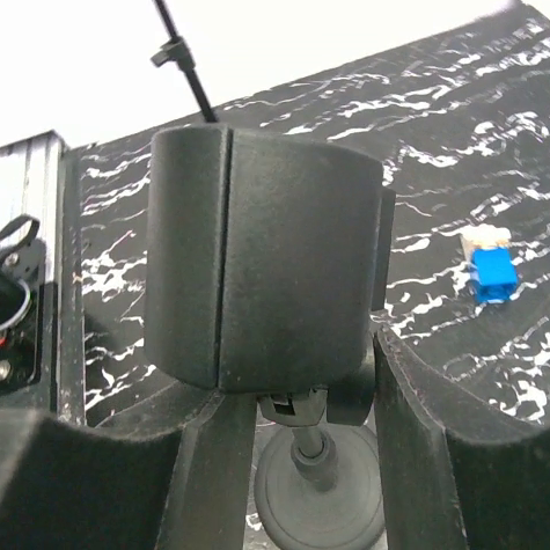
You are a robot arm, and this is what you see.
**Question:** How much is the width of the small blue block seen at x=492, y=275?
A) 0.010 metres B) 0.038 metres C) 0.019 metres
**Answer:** B) 0.038 metres

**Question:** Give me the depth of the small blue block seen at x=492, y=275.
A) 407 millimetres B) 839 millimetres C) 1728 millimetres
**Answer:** A) 407 millimetres

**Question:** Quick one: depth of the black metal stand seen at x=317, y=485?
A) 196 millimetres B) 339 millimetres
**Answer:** B) 339 millimetres

